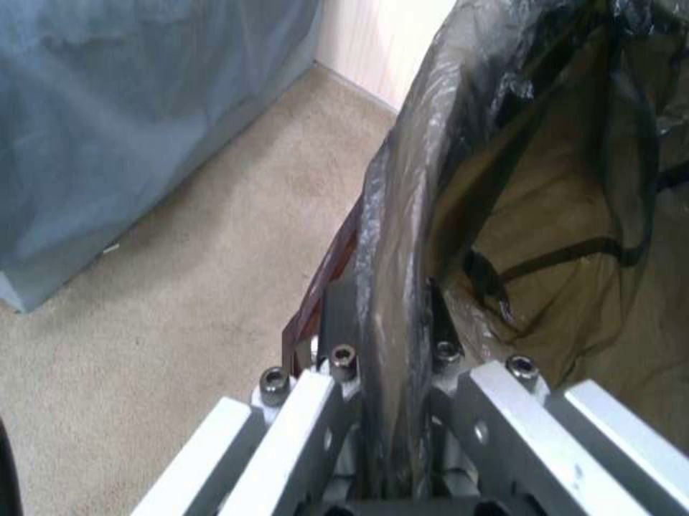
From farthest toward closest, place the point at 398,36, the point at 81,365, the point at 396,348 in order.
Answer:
the point at 398,36
the point at 81,365
the point at 396,348

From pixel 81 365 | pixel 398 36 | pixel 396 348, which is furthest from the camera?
pixel 398 36

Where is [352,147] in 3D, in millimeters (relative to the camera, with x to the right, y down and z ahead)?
(12, -189, 783)

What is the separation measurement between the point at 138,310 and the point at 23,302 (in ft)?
0.397

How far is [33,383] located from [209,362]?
184 millimetres

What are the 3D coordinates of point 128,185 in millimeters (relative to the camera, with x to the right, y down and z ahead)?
(-228, -59, 361)

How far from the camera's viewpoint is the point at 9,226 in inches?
11.01

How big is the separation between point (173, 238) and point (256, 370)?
21.2 centimetres

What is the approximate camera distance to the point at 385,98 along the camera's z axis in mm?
915

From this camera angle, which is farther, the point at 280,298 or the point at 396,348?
the point at 280,298

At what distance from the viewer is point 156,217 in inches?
21.39

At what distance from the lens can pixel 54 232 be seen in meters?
0.312

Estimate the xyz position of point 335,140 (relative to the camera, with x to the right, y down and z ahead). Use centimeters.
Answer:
(-2.5, -20.2, 78.0)

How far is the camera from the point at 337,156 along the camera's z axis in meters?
0.751

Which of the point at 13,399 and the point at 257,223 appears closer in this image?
the point at 13,399

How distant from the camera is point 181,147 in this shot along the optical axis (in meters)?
0.431

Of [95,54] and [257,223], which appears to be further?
[257,223]

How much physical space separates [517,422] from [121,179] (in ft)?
1.291

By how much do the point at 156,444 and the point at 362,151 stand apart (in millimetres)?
582

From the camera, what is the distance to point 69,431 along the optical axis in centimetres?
36.6

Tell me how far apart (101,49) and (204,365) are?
28.1 centimetres

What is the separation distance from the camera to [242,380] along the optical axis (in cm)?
44.7

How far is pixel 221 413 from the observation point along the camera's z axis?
0.281 ft
